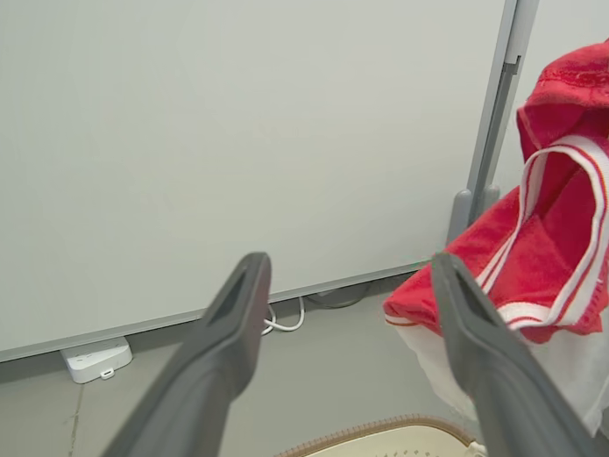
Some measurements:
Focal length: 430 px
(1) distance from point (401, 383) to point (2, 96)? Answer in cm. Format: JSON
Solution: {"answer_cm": 68.7}
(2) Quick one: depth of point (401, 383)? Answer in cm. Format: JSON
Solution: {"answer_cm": 71.2}
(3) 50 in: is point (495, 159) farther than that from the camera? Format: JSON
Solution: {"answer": false}
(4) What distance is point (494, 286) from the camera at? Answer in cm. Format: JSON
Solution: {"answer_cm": 20.3}
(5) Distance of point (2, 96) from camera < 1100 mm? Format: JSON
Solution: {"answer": true}
